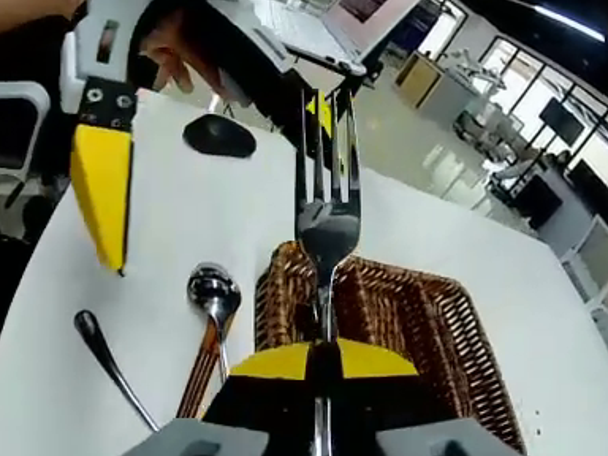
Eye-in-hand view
Query: is point column 49, row 87 behind point column 531, row 214 depth-wise
Return a boolean.
Result: False
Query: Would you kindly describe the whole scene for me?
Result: A gripper with yellow and black fingers is holding a fork upright above a white table. Utensils, a brown woven basket and a dark computer mouse are on the table, and part of another yellow-tipped gripper is visible at the upper left. Behind the table is a bright room with desks, screens and large windows.
Query: Which would the camera see as farther away: the silver fork near column 326, row 217 or the black mouse near column 222, row 133?
Result: That would be the black mouse.
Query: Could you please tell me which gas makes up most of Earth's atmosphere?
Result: Nitrogen
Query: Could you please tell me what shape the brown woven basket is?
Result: The basket is roughly rectangular.
Query: Of point column 92, row 195 and point column 257, row 138, which one is farther from the camera?
Result: Farther: point column 257, row 138
